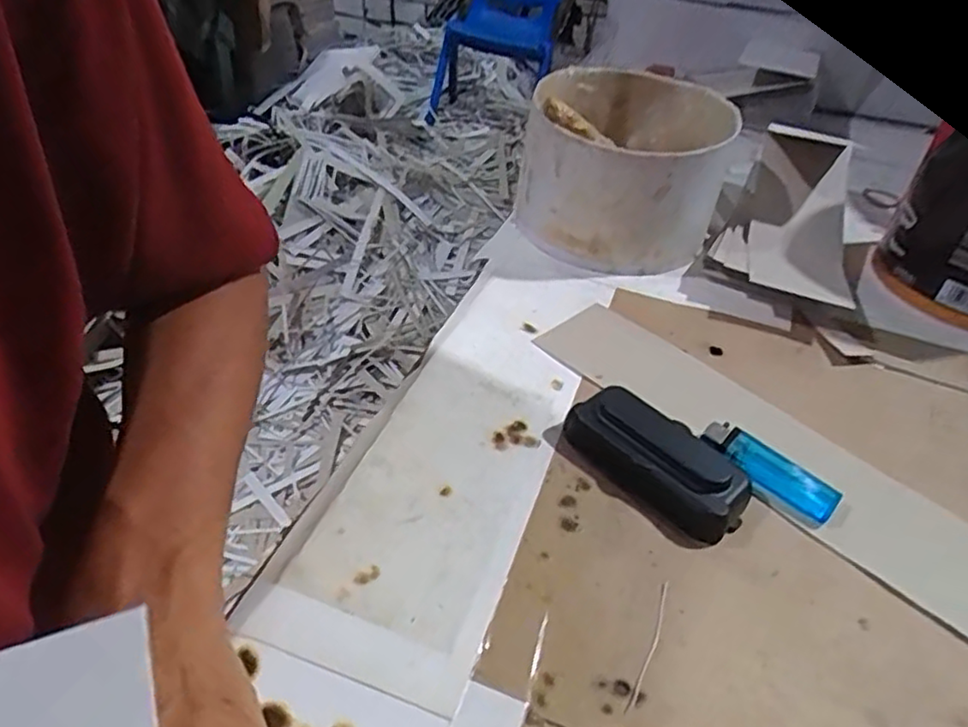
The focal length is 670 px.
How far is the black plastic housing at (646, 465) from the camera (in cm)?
38.5
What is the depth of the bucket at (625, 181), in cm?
59.2
